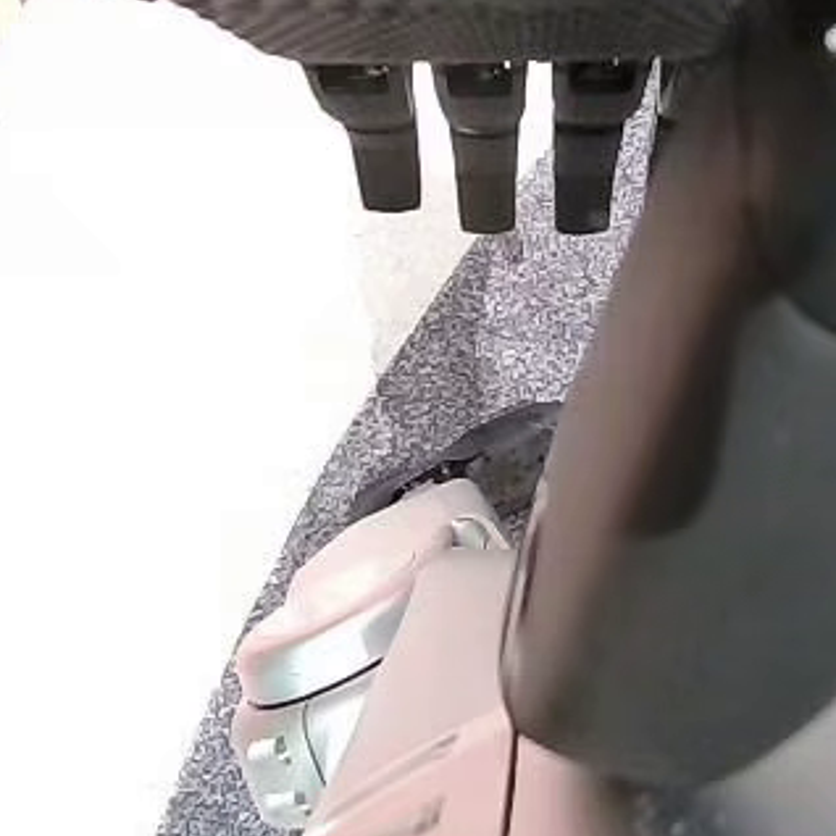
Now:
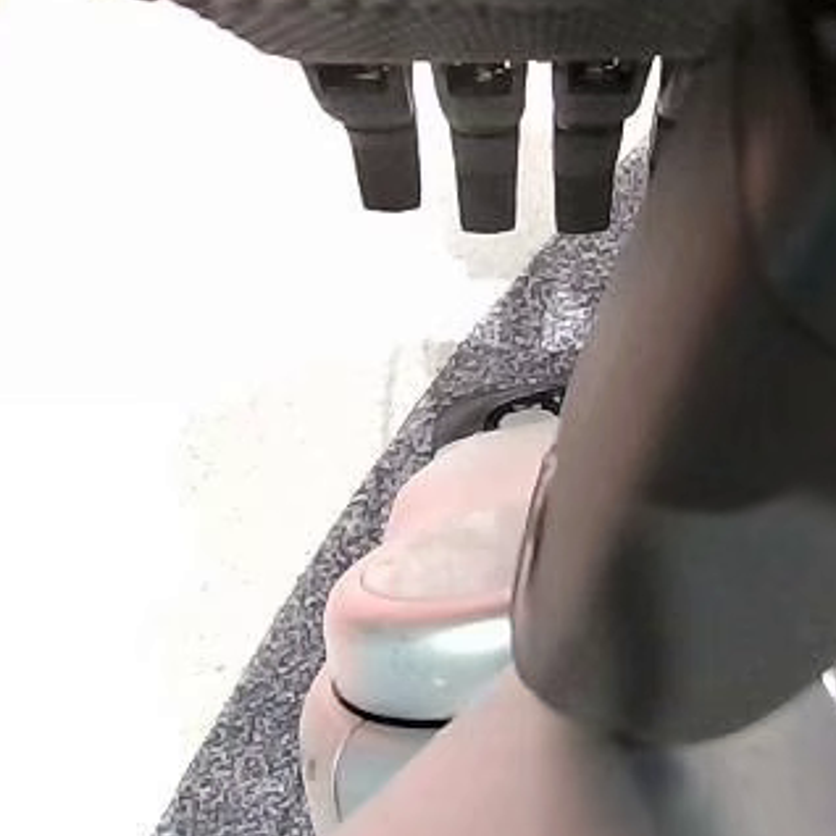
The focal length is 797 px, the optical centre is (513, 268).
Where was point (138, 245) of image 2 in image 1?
[19, 433]
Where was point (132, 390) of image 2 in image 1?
[30, 560]
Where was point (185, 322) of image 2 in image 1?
[70, 492]
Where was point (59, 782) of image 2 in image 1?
out of view
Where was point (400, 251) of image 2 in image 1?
[250, 398]
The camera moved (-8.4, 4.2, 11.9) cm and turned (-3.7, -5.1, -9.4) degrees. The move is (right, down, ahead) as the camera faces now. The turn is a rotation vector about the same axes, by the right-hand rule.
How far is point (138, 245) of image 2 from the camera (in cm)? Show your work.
Match in image 1: (19, 433)
Lens distortion: small
Corrected for the turn = (19, 433) rotated by (3.7, 5.1, 9.4) degrees = (101, 301)
Disparity in y = 301 − 245 = 56 px
Pixels from centre = 301 − 268 = 33 px
Depth = (focal length × move down − pixels from centre × move ahead) / disparity = (797 × 4.2 − 33 × 11.9) / 56 = (3347.4 − 392.7) / 56 = 2954.7 / 56 = 52.8 cm
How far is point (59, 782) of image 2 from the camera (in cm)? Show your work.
Match in image 1: out of view, so can't triangulate
Depth by eye ≈ 49.2 cm
